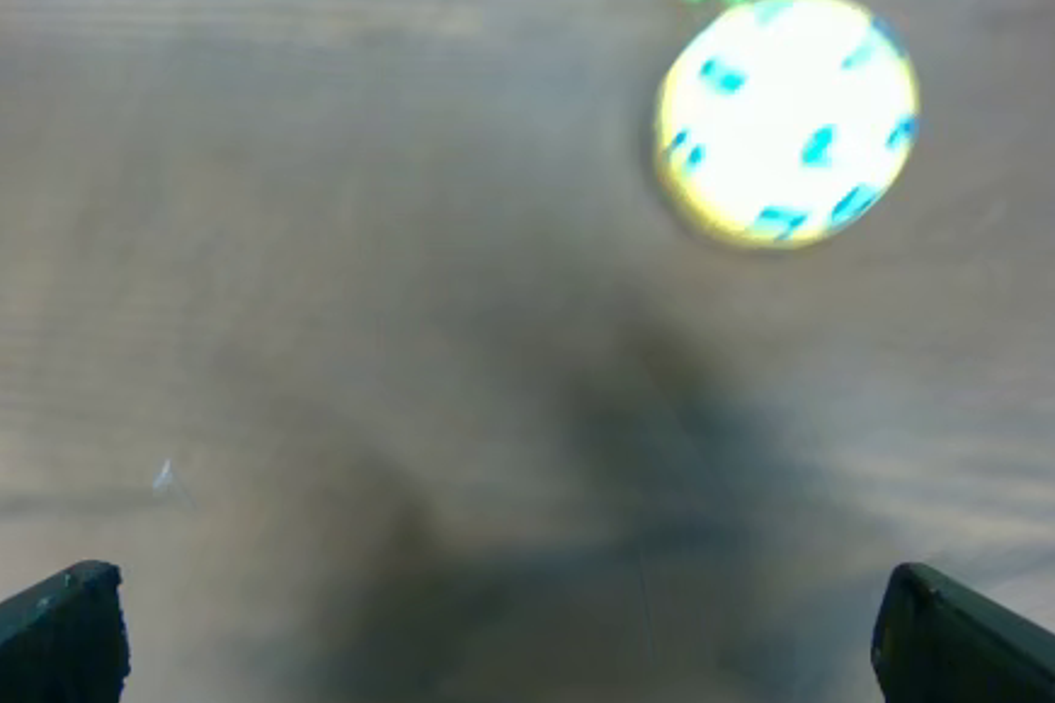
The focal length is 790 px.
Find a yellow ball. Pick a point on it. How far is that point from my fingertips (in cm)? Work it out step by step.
Where the fingertips would meet: pixel (481, 608), depth: about 9.5 cm
Yellow ball: pixel (787, 117), depth: about 18.5 cm
Forward = object depth - fingertip depth = 18.5 - 9.5 = 9.0 cm
Right of the fingertips: about 7.1 cm
Down from the fingertips: about -8.4 cm
Total distance = sqrt(forward^2 + right^2 + down^2) = sqrt(9.0^2 + 7.1^2 + (-8.4)^2) = 14.2 cm
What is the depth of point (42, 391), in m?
0.236
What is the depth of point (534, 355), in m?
0.225
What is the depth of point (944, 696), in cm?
8.4
